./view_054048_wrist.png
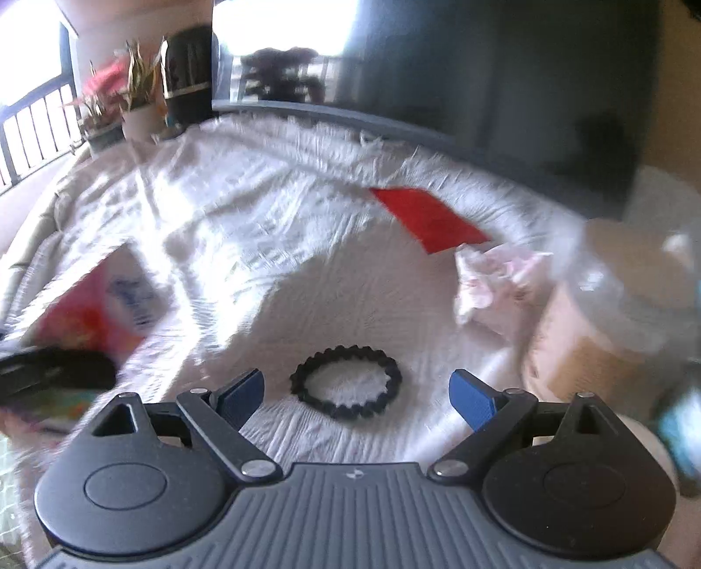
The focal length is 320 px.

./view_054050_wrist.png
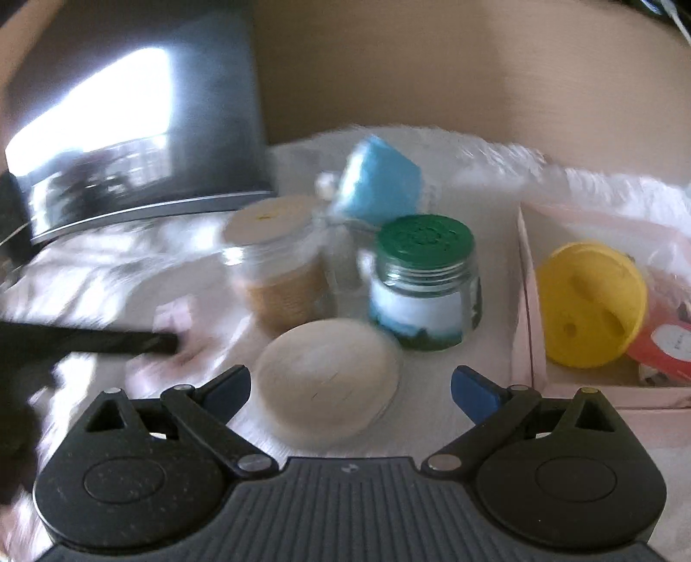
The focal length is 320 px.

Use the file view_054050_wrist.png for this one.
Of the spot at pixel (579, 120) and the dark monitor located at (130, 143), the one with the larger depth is the dark monitor located at (130, 143).
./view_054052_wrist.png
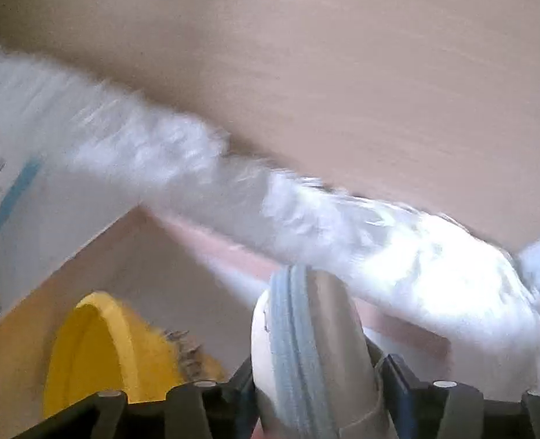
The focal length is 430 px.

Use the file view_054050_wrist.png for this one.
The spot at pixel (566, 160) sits 279 millimetres from the camera.
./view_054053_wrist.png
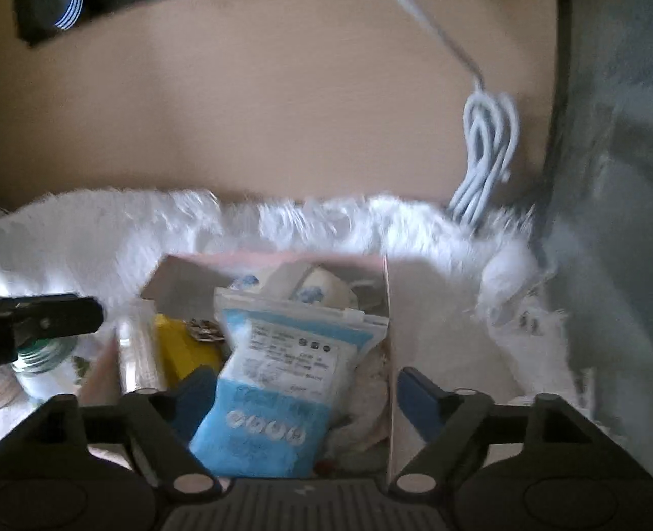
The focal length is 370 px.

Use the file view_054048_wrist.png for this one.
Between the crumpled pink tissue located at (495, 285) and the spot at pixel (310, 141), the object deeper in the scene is the spot at pixel (310, 141).
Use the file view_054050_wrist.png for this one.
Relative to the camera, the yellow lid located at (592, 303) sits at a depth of 197 millimetres.
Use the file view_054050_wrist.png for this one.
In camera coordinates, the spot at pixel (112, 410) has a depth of 64 millimetres.
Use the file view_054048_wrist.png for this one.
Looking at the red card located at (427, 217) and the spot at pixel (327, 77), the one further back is the spot at pixel (327, 77).
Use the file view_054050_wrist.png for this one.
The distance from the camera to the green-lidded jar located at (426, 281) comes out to 186 millimetres.
